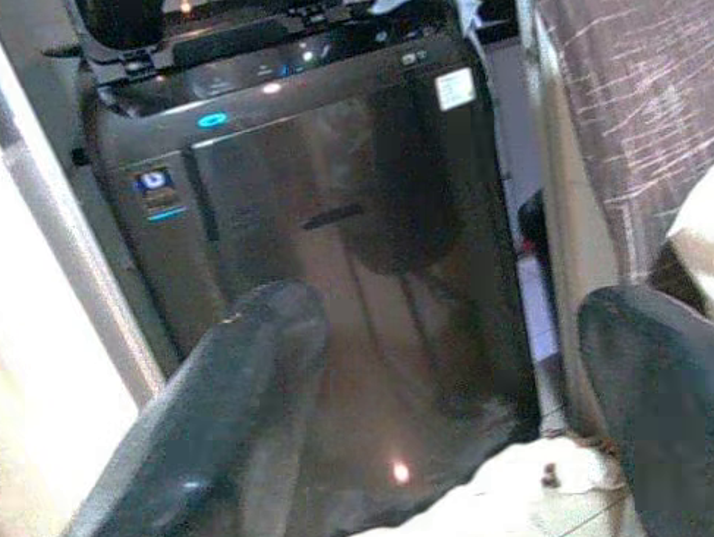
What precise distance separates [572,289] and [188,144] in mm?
657

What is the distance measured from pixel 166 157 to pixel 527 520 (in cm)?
79.4

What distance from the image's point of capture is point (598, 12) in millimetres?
601

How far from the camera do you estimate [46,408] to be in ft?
1.943

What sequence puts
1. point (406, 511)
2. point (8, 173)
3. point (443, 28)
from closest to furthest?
point (8, 173), point (443, 28), point (406, 511)

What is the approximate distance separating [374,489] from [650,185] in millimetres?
659

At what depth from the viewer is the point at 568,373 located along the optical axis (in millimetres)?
1093

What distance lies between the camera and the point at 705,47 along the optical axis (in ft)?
2.154

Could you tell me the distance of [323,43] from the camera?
2.631 feet

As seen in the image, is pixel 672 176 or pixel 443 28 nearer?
pixel 672 176

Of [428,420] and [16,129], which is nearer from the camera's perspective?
[16,129]

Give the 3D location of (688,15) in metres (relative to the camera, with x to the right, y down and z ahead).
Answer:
(0.382, -0.292, 0.649)

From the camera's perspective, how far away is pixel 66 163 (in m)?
0.713

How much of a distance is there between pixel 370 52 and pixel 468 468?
2.418ft

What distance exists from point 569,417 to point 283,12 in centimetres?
93.6

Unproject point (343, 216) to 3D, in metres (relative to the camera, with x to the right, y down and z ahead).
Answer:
(-0.017, -0.073, 0.845)

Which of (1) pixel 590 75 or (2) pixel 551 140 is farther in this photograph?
(2) pixel 551 140

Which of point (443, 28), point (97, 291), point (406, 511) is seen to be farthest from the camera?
point (406, 511)

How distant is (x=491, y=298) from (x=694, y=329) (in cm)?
94.8

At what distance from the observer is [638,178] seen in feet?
2.026

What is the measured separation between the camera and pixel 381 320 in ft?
3.014

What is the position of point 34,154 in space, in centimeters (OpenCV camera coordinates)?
(-33.1, -11.7, 63.6)

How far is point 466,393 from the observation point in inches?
40.75
